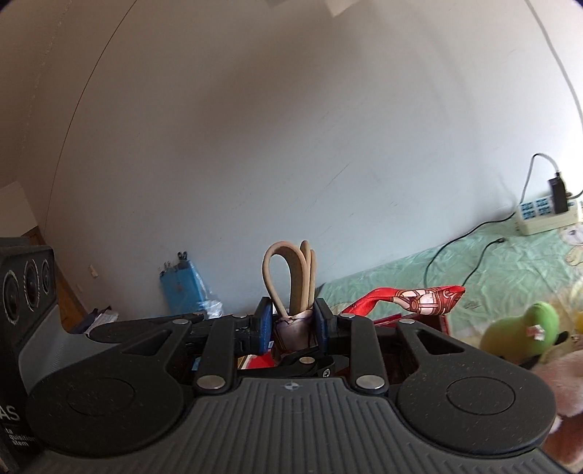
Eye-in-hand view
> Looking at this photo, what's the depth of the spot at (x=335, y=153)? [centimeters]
The distance between the lens and the spot at (x=335, y=153) is 63cm.
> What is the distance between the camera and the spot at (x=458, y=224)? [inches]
The camera sees the spot at (x=458, y=224) at a depth of 23in.
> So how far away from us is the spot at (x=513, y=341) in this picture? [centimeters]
The spot at (x=513, y=341) lies at roughly 21cm from the camera.
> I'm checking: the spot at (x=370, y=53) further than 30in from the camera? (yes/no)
no
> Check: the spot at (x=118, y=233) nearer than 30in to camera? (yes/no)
no
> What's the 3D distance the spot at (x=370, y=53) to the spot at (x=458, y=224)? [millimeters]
The direct distance between the spot at (x=370, y=53) and the spot at (x=458, y=224) works out to 462mm.
